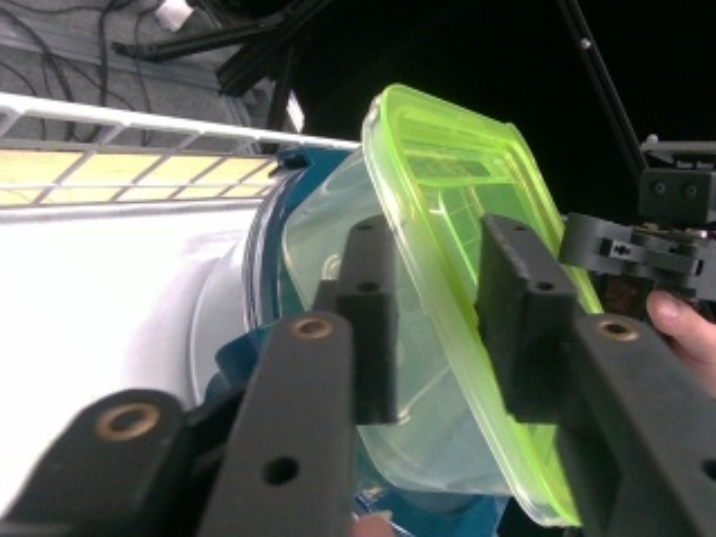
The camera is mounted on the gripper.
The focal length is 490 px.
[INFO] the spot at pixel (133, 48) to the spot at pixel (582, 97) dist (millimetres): 1171
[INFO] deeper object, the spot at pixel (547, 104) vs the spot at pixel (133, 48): spot at pixel (133, 48)
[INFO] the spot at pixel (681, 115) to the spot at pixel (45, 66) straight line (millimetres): 1444
